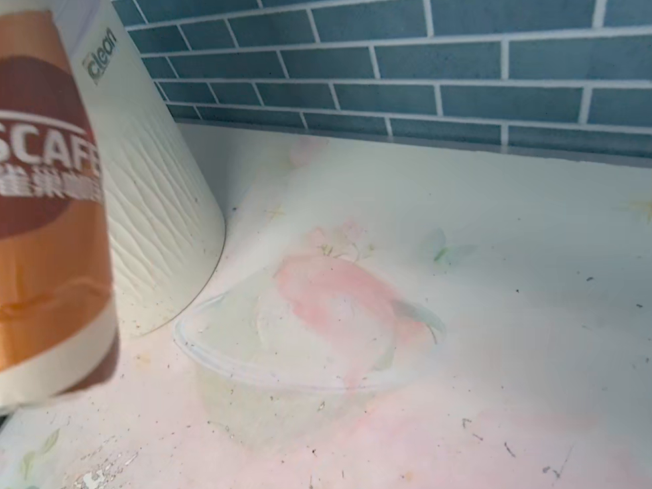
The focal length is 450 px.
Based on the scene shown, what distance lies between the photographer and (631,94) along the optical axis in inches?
17.00

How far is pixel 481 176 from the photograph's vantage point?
47.8 cm

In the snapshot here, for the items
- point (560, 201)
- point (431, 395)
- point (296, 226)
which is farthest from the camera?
point (296, 226)

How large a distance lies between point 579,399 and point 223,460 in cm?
27.0

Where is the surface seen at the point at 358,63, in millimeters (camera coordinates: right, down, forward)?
(28, -176, 531)

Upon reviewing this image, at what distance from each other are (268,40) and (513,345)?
1.355 feet

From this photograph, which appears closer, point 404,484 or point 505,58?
point 404,484

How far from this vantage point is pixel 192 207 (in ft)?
1.53

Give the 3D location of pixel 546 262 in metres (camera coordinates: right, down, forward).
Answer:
(0.171, 0.018, 0.403)

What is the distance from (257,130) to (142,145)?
28.3 cm

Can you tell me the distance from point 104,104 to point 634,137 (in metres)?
0.44

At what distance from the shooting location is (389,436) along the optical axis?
344 millimetres

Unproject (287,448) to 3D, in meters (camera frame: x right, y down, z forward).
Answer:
(-0.032, 0.160, 0.357)

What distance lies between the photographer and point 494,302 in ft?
1.29

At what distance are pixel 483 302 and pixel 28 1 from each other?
360 millimetres

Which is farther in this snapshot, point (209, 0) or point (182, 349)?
point (209, 0)

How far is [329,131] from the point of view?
0.61 m

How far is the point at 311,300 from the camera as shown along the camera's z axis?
0.45m

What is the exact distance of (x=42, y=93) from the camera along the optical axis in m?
0.11

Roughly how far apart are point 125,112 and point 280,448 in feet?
0.97

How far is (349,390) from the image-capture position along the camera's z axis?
37.6 centimetres

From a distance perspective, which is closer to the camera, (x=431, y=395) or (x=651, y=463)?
(x=651, y=463)

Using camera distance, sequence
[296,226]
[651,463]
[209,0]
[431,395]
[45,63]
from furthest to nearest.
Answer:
[209,0], [296,226], [431,395], [651,463], [45,63]
